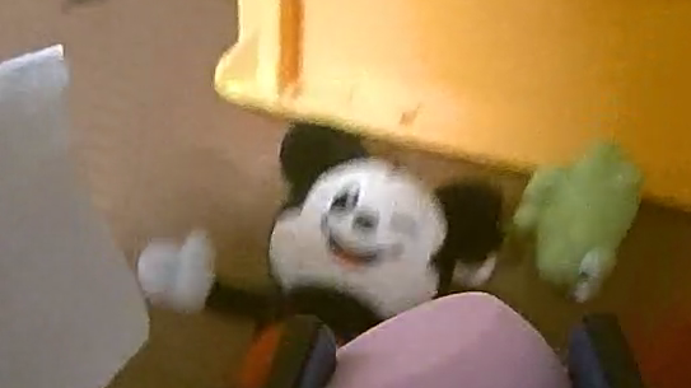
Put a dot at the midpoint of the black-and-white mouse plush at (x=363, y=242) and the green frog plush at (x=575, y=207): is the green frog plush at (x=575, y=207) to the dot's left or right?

Right

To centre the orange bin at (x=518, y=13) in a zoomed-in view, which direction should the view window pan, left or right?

Right

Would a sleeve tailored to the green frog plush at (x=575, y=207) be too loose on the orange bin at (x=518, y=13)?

No

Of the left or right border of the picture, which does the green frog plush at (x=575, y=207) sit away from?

Left

